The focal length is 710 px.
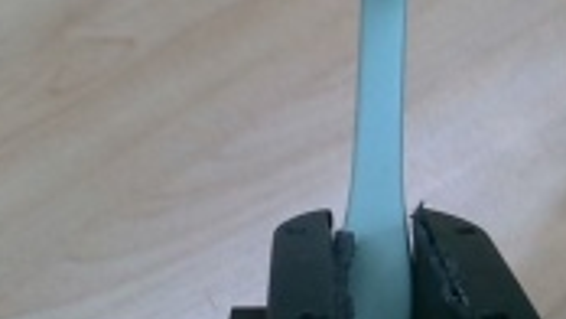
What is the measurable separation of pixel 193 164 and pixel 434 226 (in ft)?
0.42

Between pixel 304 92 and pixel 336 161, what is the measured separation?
2.6 cm

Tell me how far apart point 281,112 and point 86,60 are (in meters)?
0.07

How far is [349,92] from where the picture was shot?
0.757ft

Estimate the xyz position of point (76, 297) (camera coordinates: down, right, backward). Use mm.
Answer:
(42, -62, -210)

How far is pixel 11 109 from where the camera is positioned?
23.4 centimetres

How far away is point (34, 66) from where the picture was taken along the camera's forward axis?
23.9 cm

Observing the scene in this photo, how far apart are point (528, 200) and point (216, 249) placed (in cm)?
9.7

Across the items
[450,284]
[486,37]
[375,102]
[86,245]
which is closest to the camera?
[450,284]

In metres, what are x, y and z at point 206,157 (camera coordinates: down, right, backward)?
(0.000, -0.024, -0.224)

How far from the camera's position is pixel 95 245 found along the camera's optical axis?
215 millimetres

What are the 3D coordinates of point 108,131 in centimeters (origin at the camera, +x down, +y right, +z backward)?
(-0.8, -5.5, -22.9)

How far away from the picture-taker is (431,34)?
0.778 ft

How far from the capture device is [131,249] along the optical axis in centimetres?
21.5

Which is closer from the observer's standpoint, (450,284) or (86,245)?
(450,284)

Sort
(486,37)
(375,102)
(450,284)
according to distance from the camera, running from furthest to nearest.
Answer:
(486,37), (375,102), (450,284)

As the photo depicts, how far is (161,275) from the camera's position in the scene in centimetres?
21.1

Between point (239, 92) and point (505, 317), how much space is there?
16.4 centimetres

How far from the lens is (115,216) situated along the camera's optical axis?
0.22 meters

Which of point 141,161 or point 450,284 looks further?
point 141,161

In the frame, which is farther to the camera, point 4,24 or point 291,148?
point 4,24

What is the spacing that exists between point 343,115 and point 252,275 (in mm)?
59

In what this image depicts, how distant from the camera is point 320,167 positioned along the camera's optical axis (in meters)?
0.22
